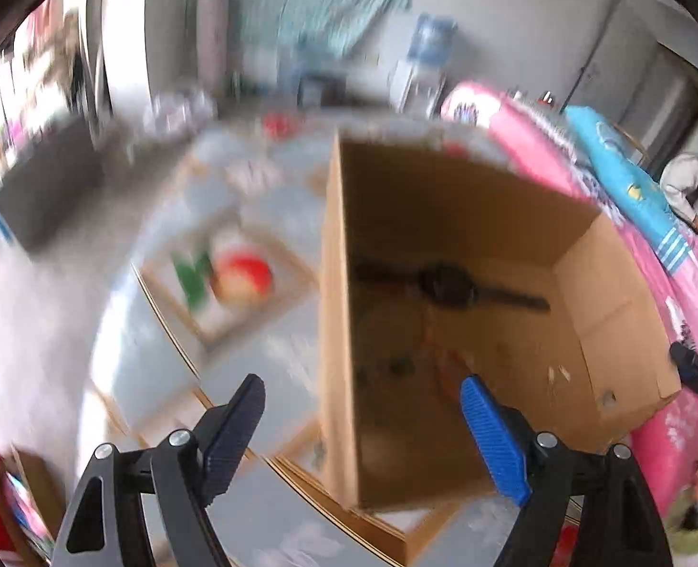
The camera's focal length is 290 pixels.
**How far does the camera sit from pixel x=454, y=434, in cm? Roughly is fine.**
Around 19 cm

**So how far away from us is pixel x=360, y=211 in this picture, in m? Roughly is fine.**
Around 0.25 m

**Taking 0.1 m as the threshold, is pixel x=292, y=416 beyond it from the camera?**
Yes

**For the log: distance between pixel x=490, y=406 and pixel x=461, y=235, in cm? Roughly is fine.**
Around 22 cm

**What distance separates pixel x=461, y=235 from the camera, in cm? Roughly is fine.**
Around 27 cm

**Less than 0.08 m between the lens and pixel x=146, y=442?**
No

